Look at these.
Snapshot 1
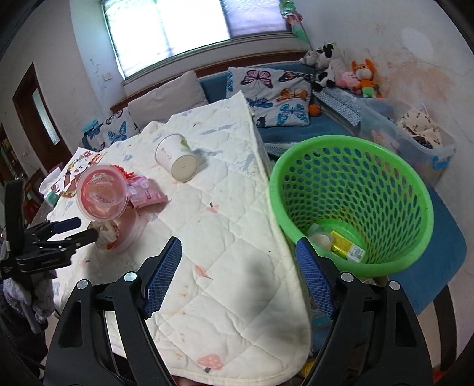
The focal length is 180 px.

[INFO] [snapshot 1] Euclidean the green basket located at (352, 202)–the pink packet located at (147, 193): 43.5 cm
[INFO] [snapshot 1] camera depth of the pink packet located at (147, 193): 27.8 cm
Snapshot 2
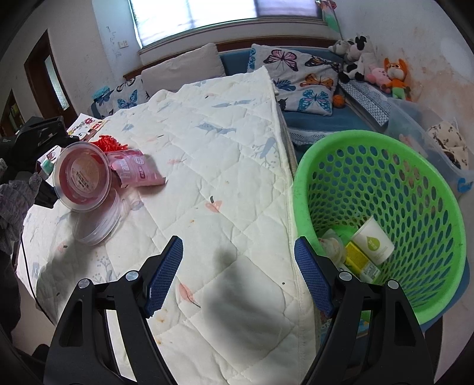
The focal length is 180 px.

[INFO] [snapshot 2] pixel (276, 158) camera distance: 22.3 cm
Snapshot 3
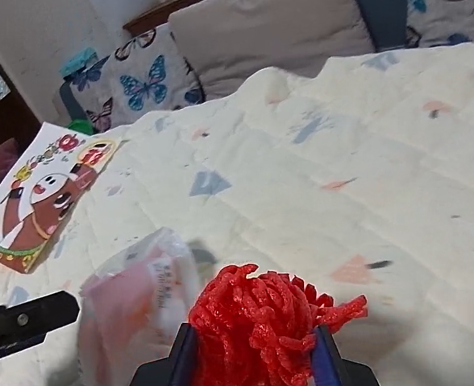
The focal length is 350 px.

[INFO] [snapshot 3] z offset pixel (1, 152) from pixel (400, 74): 94.0 cm
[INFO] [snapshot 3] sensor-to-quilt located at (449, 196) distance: 22.3 cm
